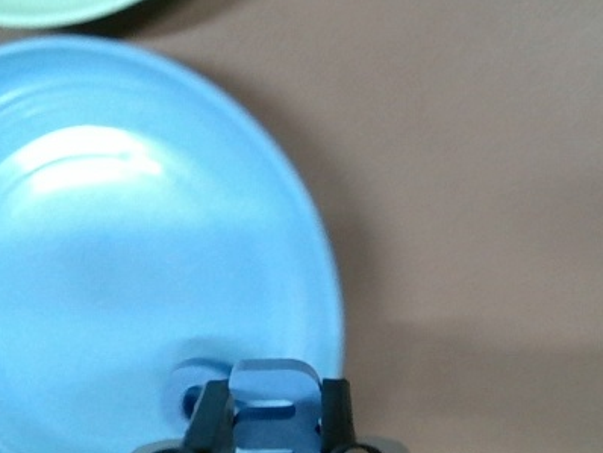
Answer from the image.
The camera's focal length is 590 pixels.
For pixel (570, 312) and pixel (229, 394), whose distance to the camera is larger?

pixel (570, 312)

Please tell me the depth of pixel (68, 155) as seen from the camera. In m, please. Round it.

about 0.23 m

Pixel (499, 49) and pixel (140, 229): which is further from the camera?

pixel (140, 229)

Checking: how far is pixel (161, 391) from my camera right now? In m, please. Round it.

about 0.23 m

what is distance of pixel (524, 123) to the camera
In m, please. Round it.

about 0.20 m

Please compute the straight-line distance between pixel (161, 391) and pixel (499, 49). In m, please. Round it.

about 0.18 m

